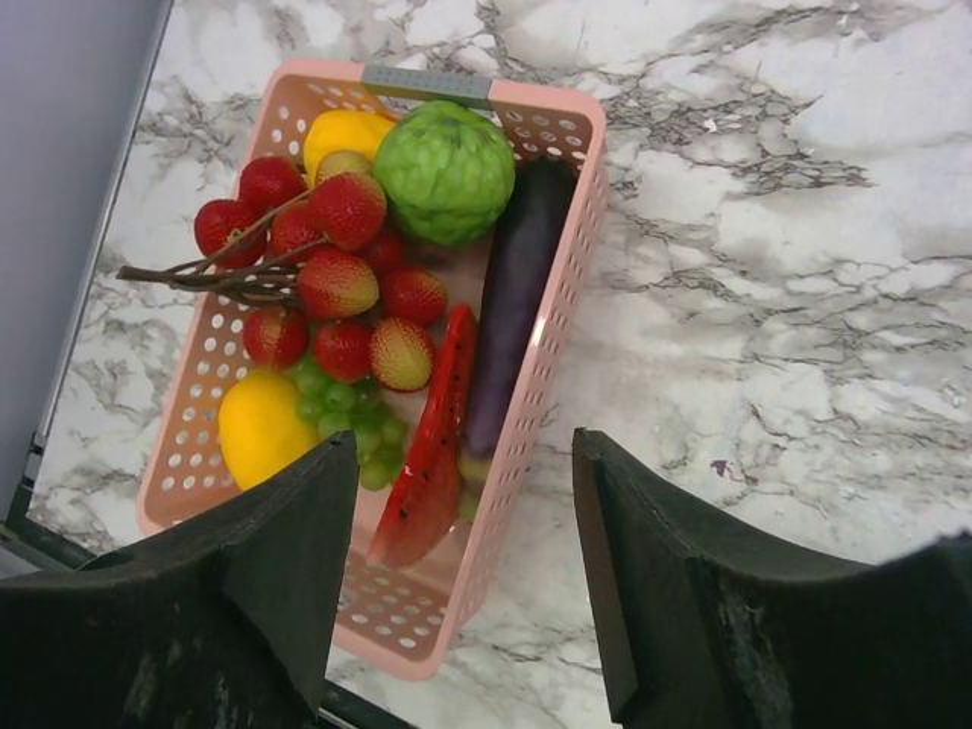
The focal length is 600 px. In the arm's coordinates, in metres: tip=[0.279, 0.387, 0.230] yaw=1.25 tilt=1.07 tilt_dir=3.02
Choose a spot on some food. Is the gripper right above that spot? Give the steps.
Food: pixel (340, 289)
Where the gripper would land: (606, 457)
Offset right in the image: about -0.108 m
Offset up in the image: about 0.082 m
Image right, in the arm's axes = (cos(yaw), sin(yaw)) = (cos(1.25), sin(1.25)) = (0.315, 0.949)
Image up, in the arm's axes = (-sin(yaw), cos(yaw)) = (-0.949, 0.315)
Move = offset right * image right + offset up * image up = -0.108 * (0.315, 0.949) + 0.082 * (-0.949, 0.315) = (-0.112, -0.077) m
Target = tip + move = (0.279, 0.387) + (-0.112, -0.077) = (0.167, 0.310) m
Distance to move = sqrt((-0.112)^2 + (-0.077)^2) = 0.136 m
Lined up (within 0.02 m)? 0.136 >= 0.02, so no
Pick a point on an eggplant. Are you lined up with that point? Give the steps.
Eggplant: pixel (509, 304)
Where the gripper would land: (606, 457)
Offset right in the image: about -0.040 m
Offset up in the image: about 0.082 m
Image right, in the arm's axes = (cos(yaw), sin(yaw)) = (cos(1.25), sin(1.25)) = (0.315, 0.949)
Image up, in the arm's axes = (-sin(yaw), cos(yaw)) = (-0.949, 0.315)
Move = offset right * image right + offset up * image up = -0.040 * (0.315, 0.949) + 0.082 * (-0.949, 0.315) = (-0.090, -0.012) m
Target = tip + move = (0.279, 0.387) + (-0.090, -0.012) = (0.189, 0.375) m
Distance to move = sqrt((-0.090)^2 + (-0.012)^2) = 0.091 m
Lined up (within 0.02 m)? 0.091 >= 0.02, so no
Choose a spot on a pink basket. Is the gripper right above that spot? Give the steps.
Pink basket: pixel (570, 228)
Where the gripper would land: (606, 457)
Offset right in the image: about 0.002 m
Offset up in the image: about 0.104 m
Image right, in the arm's axes = (cos(yaw), sin(yaw)) = (cos(1.25), sin(1.25)) = (0.315, 0.949)
Image up, in the arm's axes = (-sin(yaw), cos(yaw)) = (-0.949, 0.315)
Move = offset right * image right + offset up * image up = 0.002 * (0.315, 0.949) + 0.104 * (-0.949, 0.315) = (-0.098, 0.035) m
Target = tip + move = (0.279, 0.387) + (-0.098, 0.035) = (0.181, 0.422) m
Distance to move = sqrt((-0.098)^2 + 0.035^2) = 0.104 m
Lined up (within 0.02 m)? 0.104 >= 0.02, so no
